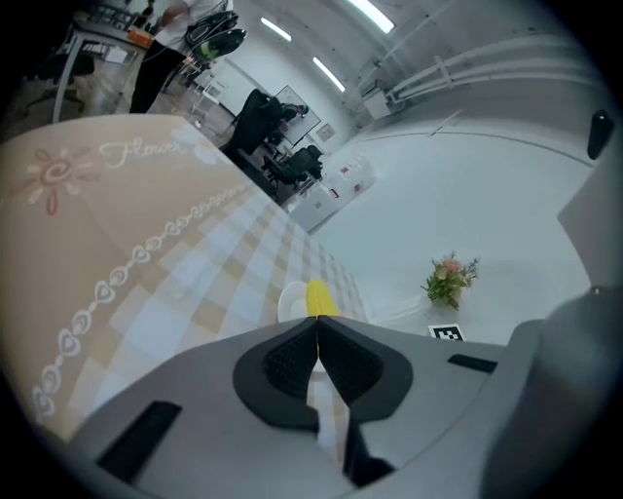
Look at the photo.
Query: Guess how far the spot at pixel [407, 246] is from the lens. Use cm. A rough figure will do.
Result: 63 cm.
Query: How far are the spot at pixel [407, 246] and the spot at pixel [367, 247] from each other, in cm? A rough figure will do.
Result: 23 cm.
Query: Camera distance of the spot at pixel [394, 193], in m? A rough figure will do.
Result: 0.93 m.
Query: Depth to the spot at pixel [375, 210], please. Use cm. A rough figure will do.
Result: 97 cm.
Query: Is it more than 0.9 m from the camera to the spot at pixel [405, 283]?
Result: No.
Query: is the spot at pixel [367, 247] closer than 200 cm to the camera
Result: Yes.
